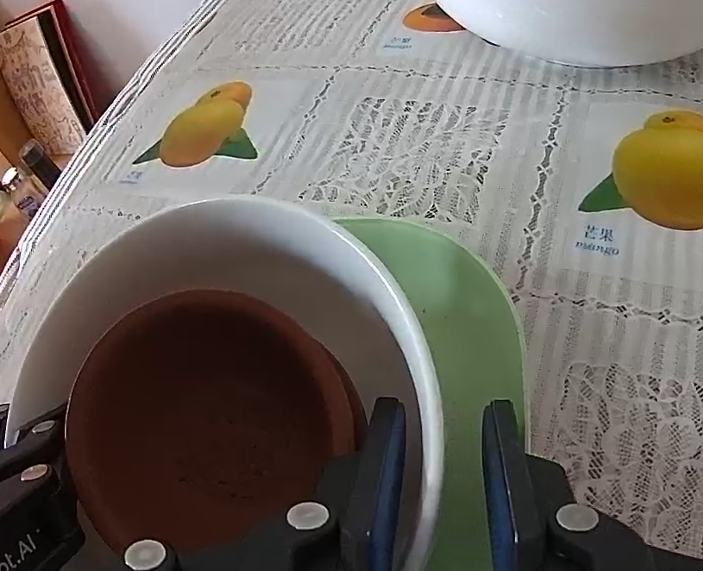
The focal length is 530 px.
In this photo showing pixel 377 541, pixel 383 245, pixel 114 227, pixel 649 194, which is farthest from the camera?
pixel 114 227

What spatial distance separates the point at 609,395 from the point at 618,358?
0.01m

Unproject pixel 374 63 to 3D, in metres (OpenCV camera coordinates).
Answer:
(0.010, -0.122, 0.275)

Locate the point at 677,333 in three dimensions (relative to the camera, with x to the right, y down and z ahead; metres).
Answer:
(0.110, 0.017, 0.156)

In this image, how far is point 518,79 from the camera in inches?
9.47

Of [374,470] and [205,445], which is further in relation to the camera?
[205,445]

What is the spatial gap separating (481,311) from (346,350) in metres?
0.04

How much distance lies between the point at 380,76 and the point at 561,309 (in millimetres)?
163

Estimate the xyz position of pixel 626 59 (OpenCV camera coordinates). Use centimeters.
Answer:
(12.0, -10.3, 20.0)

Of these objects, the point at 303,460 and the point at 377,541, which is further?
the point at 303,460

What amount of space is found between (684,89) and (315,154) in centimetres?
18.5

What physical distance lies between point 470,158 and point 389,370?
0.12m

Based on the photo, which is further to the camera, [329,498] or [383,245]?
[383,245]

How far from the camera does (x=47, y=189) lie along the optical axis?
54.0cm

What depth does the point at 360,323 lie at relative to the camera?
5.28 inches

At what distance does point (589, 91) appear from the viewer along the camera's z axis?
8.82 inches

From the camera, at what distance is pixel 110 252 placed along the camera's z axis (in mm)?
152

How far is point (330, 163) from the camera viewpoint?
24.1 cm

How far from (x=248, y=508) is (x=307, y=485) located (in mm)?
17

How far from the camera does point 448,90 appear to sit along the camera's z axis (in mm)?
248

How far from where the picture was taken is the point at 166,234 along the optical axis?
152 mm

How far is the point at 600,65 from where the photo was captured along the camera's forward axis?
0.699ft

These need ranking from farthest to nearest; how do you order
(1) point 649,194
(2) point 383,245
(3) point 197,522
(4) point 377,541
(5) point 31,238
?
(5) point 31,238 > (1) point 649,194 > (2) point 383,245 > (3) point 197,522 > (4) point 377,541
